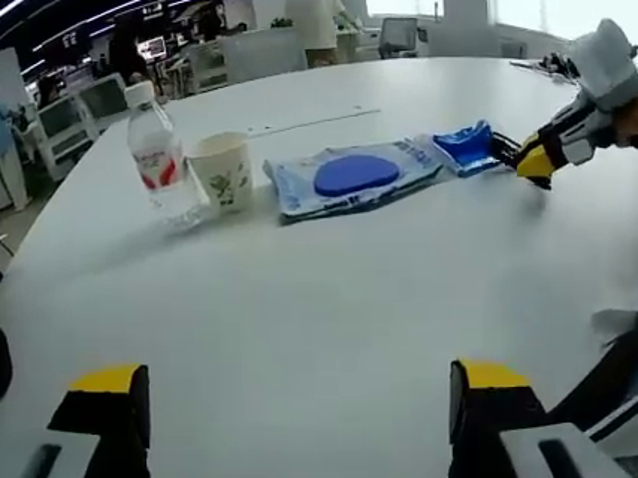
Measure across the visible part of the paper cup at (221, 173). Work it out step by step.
Actual size ≈ 6.0 cm
Edge pixels: (197, 177), (249, 169)
Size in pixels = √((249 − 197)² + (177 − 169)²) = 53 px
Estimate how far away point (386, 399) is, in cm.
17.8
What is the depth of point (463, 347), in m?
0.195
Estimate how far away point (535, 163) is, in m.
0.259
